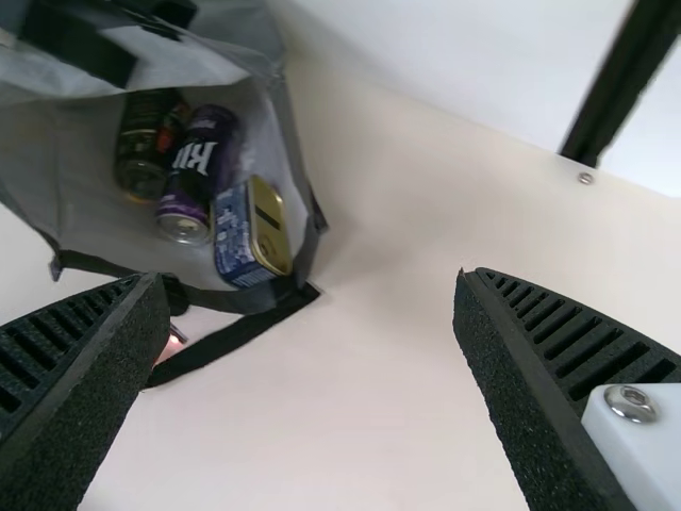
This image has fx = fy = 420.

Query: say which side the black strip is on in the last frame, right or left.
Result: right
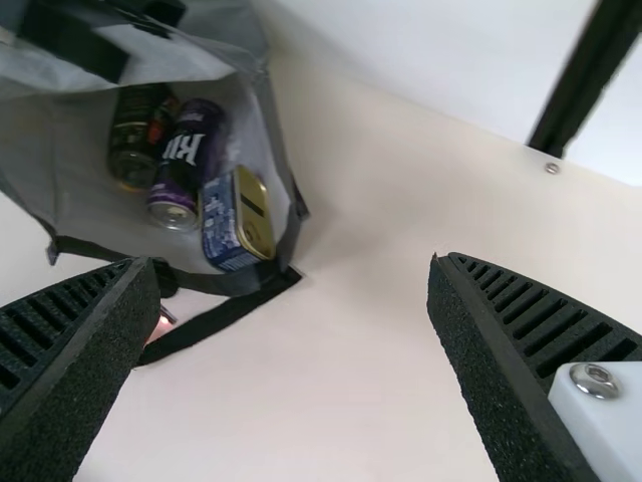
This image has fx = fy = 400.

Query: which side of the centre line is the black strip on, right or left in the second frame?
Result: right
